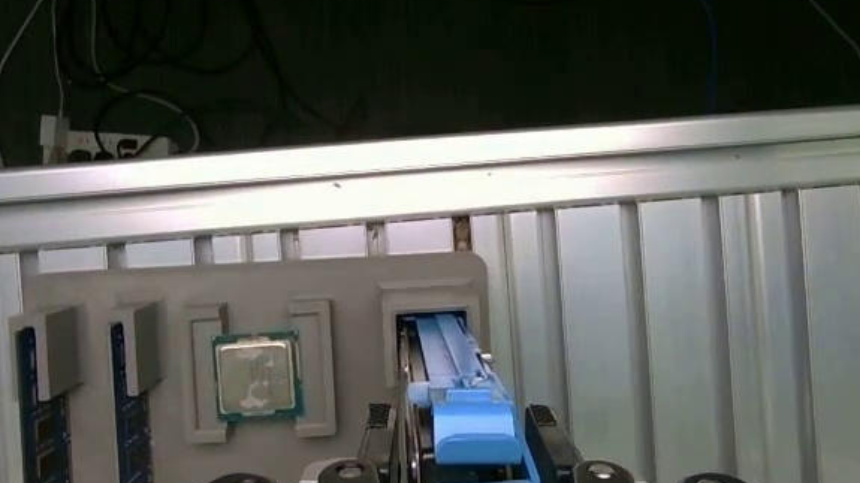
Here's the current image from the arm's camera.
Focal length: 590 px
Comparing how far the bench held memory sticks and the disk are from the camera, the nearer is the disk.
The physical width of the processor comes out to 3.5 cm.
